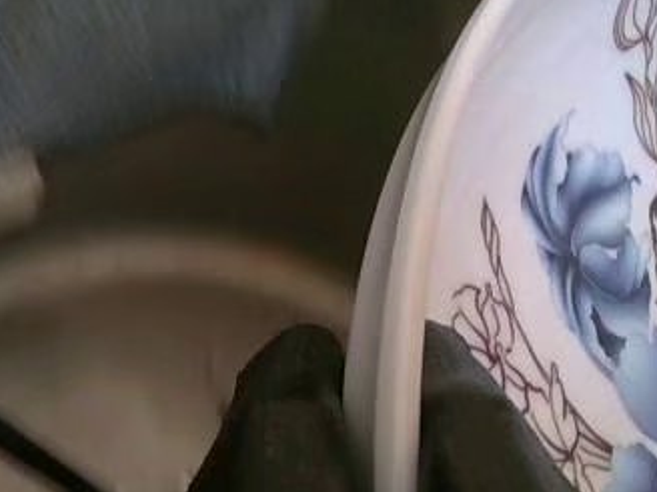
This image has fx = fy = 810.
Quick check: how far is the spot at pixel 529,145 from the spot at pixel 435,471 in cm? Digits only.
7.8

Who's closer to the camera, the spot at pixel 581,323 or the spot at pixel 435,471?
spot at pixel 435,471

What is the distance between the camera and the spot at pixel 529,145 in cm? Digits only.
13.2

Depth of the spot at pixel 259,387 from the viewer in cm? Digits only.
7.2

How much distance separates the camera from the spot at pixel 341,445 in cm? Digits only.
6.7

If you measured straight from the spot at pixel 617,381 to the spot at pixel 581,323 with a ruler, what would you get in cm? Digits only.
1.2

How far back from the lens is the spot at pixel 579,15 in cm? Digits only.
13.6

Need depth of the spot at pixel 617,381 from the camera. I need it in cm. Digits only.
13.4

